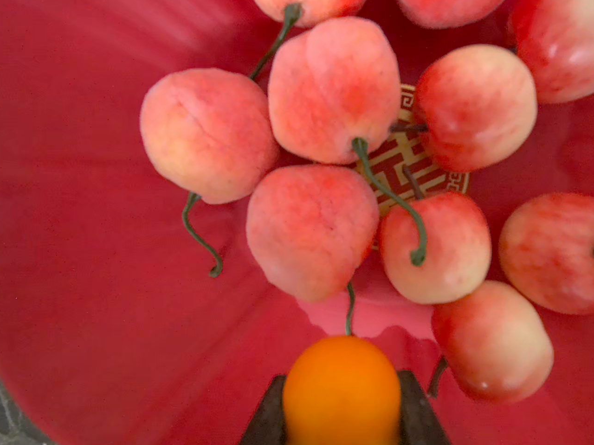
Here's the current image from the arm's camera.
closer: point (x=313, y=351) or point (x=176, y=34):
Point (x=313, y=351)
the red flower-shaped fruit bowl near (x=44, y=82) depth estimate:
4.2 inches
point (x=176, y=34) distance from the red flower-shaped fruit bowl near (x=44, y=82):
1.7 inches
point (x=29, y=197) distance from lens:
4.2 inches
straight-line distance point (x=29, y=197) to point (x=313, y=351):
3.8 inches
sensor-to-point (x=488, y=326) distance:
3.3 inches
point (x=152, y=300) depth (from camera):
4.9 inches
